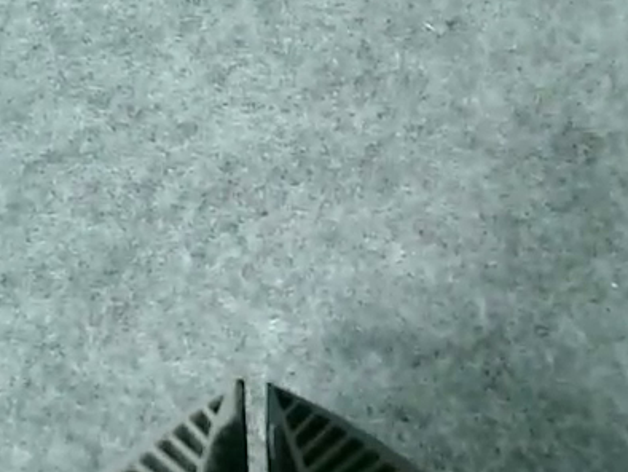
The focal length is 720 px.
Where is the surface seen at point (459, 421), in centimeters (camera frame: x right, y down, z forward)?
(3.0, 3.8, 14.7)

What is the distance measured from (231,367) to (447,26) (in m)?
0.089

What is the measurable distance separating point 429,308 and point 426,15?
6.6 cm

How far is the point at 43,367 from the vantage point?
156mm

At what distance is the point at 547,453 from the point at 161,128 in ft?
0.364

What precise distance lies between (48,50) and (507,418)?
13.4 cm

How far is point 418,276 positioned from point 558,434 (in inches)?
1.68

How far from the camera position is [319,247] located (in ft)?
0.517

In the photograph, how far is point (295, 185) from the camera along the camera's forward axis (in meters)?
0.163

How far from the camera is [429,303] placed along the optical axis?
153mm

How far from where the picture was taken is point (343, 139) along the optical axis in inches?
6.44

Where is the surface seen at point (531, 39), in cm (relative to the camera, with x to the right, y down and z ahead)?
(4.8, -4.3, 16.3)

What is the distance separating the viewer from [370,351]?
5.95 inches

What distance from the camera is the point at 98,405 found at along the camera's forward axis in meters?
0.152

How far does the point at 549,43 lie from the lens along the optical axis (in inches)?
6.38

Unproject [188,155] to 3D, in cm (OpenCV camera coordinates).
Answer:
(-2.9, -1.8, 16.8)

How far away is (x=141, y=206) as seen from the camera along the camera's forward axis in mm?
165

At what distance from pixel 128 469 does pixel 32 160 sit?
3.82 inches
